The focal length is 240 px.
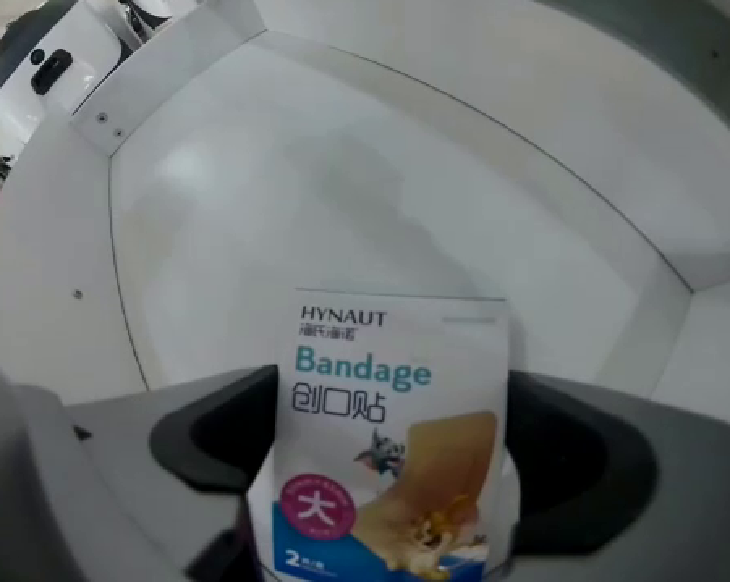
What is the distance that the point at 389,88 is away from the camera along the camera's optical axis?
0.15 m

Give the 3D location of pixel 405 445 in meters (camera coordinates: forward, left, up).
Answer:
(0.087, -0.014, -0.060)

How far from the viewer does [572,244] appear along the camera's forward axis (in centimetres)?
9.0

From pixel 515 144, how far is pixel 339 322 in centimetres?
13.6

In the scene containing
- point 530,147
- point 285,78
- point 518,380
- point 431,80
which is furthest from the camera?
point 285,78

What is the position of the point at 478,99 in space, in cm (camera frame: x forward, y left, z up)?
(12.1, -7.3, 12.6)

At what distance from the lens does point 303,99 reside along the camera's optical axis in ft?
0.57

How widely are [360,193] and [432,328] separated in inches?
3.40

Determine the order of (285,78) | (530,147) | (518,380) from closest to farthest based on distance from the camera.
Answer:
(518,380)
(530,147)
(285,78)

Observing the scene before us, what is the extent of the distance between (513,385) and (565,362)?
0.03 m

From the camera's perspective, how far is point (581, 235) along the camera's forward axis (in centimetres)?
8.9

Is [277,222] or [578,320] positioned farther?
[277,222]

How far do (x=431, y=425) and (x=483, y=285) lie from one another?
63 millimetres

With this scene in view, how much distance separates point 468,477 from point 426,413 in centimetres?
3.1

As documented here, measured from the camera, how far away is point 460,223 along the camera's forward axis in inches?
4.34

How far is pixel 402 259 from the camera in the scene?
0.12m

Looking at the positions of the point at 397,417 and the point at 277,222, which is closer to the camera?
the point at 397,417

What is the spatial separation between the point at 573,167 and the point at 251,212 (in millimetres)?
203

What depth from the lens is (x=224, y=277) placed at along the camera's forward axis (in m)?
0.15

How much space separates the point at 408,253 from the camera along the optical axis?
116 mm

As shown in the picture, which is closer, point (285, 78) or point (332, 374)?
point (332, 374)

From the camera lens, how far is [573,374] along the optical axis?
0.08 m

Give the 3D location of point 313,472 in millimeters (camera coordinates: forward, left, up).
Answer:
(88, 22, -73)
